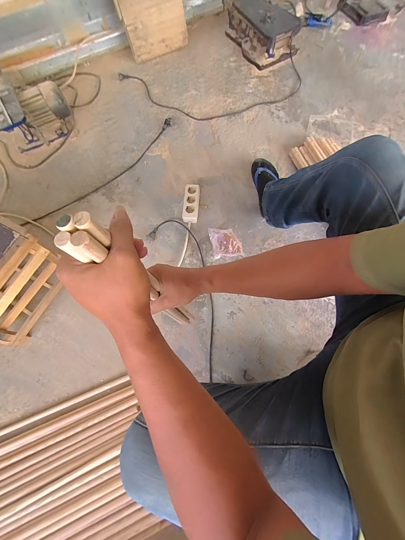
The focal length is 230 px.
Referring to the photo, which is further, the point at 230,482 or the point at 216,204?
the point at 216,204

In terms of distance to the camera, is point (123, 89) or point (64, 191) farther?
point (123, 89)

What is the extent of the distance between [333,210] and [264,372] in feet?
1.689

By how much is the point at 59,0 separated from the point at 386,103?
163.6 cm

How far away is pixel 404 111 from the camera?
0.972 m

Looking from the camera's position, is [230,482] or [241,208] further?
[241,208]

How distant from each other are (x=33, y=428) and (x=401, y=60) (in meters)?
2.021

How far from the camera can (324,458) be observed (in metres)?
0.315

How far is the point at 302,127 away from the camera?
101.9cm

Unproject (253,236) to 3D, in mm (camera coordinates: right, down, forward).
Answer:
(198, -129, 872)

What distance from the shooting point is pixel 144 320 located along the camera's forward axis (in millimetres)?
225

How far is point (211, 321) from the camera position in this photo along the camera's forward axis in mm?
781

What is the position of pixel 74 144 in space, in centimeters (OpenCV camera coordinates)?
(-63.0, -61.6, 110.9)

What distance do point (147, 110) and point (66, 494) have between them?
1.519m

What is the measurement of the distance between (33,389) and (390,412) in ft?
3.053

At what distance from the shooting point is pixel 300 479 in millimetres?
292

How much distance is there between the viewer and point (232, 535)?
0.644 ft

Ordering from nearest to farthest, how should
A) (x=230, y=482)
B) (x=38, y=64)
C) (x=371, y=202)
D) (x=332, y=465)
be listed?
(x=230, y=482)
(x=332, y=465)
(x=371, y=202)
(x=38, y=64)

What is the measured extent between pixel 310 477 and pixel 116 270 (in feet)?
1.193

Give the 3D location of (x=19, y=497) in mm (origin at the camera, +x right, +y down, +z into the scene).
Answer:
(-473, 588, 583)

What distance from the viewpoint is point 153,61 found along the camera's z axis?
1329 millimetres

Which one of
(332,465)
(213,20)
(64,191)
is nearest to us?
(332,465)

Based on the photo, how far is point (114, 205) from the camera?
0.968m
